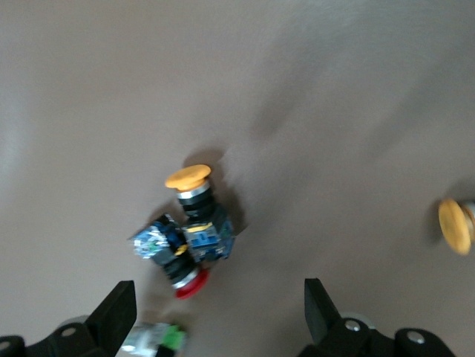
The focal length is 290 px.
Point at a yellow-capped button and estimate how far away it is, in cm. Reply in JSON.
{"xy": [188, 178], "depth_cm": 22.8}
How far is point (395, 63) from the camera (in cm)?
19.8
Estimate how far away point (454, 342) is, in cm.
27.2
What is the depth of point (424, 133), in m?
0.211
